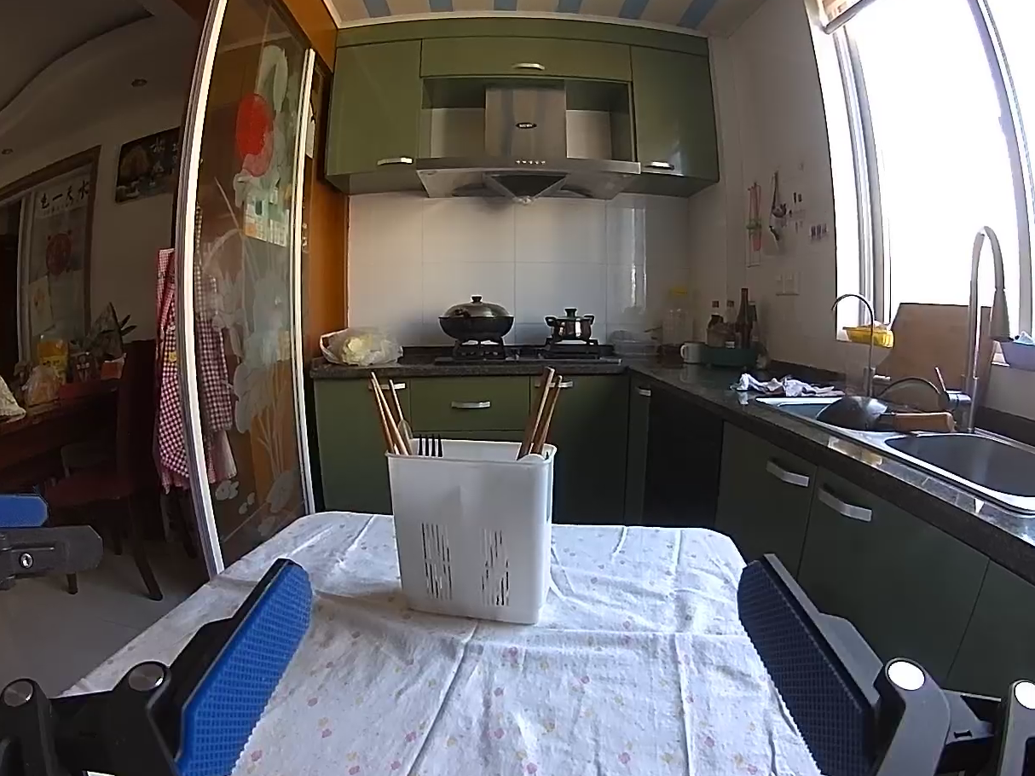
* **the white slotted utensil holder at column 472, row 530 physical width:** 14.1 cm
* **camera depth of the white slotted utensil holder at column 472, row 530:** 44.7 cm
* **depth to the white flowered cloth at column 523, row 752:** 29.9 cm
